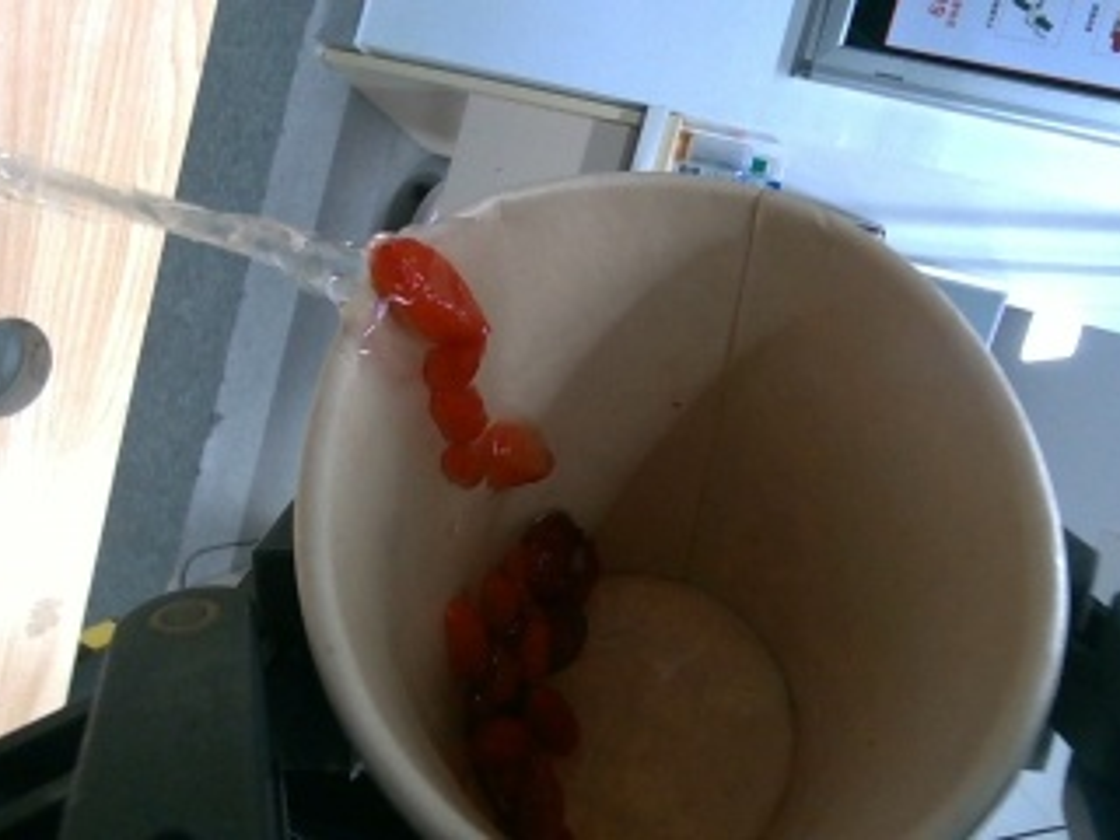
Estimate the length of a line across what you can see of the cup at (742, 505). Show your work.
Real span ~ 7.3 cm
Edges: (295, 505), (1055, 505)
Span in pixels = 1055 - 295 = 760 px
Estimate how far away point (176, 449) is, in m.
1.441
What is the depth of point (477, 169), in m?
1.476
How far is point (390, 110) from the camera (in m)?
1.763
